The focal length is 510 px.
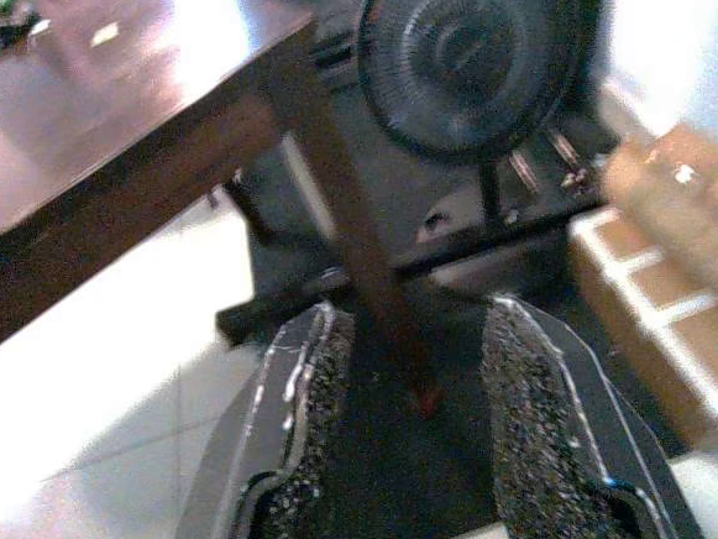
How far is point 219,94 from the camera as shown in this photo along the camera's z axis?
0.35m

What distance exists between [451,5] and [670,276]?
51.6cm

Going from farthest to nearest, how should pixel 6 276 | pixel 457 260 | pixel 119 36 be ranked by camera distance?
pixel 457 260
pixel 119 36
pixel 6 276

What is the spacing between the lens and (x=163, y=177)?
14.41 inches

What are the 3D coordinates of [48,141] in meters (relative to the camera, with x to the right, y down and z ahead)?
(-0.233, -0.096, 0.379)

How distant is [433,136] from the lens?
77.2cm

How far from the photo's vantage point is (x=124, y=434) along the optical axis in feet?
3.39

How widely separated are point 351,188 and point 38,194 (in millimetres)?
259

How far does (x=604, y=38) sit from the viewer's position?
3.559 ft

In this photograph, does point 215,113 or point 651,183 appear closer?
point 215,113

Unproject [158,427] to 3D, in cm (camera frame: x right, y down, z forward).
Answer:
(-40.0, 31.5, 101.9)

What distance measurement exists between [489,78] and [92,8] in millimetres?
527

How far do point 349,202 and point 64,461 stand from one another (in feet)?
3.00

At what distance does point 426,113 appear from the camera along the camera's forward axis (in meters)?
0.76

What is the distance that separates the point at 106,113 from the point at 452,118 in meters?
0.53

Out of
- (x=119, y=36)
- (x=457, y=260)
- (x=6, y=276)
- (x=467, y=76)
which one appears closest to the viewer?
(x=6, y=276)

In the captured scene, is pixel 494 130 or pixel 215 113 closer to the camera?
pixel 215 113

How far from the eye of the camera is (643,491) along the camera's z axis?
0.06 m

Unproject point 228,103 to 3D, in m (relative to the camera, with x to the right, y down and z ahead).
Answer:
(-0.094, -0.120, 0.364)

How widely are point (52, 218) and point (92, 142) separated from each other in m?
0.06

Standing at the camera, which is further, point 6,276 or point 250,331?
point 250,331

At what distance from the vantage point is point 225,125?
0.38 metres

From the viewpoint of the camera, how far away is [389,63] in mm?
720
